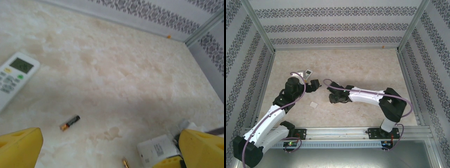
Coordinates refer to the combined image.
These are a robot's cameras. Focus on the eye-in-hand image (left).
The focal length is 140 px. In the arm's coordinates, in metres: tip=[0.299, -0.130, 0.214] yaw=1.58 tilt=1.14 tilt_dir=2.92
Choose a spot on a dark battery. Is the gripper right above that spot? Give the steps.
Dark battery: pixel (70, 122)
Going straight down, the gripper lands at: (58, 165)
Error right in the image ≈ 0.005 m
Error up in the image ≈ 0.075 m
Image right, in the arm's axes = (cos(yaw), sin(yaw)) = (cos(1.58), sin(1.58)) = (-0.009, 1.000)
Image up, in the arm's axes = (-sin(yaw), cos(yaw)) = (-1.000, -0.009)
Move = error right × image right + error up × image up = 0.005 × (-0.009, 1.000) + 0.075 × (-1.000, -0.009) = (-0.075, 0.004) m
New position = tip + move = (0.299, -0.130) + (-0.075, 0.004) = (0.224, -0.126) m
Length of the move = √((-0.075)² + 0.004²) = 0.075 m
Lined up (within 0.02 m)? 0.075 ≥ 0.02, so no
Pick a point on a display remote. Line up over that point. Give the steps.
Display remote: pixel (16, 75)
Going straight down, the gripper lands at: (58, 165)
Error right in the image ≈ -0.119 m
Error up in the image ≈ 0.147 m
Image right, in the arm's axes = (cos(yaw), sin(yaw)) = (cos(1.58), sin(1.58)) = (-0.009, 1.000)
Image up, in the arm's axes = (-sin(yaw), cos(yaw)) = (-1.000, -0.009)
Move = error right × image right + error up × image up = -0.119 × (-0.009, 1.000) + 0.147 × (-1.000, -0.009) = (-0.146, -0.120) m
New position = tip + move = (0.299, -0.130) + (-0.146, -0.120) = (0.153, -0.250) m
Length of the move = √((-0.146)² + (-0.120)²) = 0.189 m
Lined up already (within 0.02 m)? 0.189 ≥ 0.02, so no
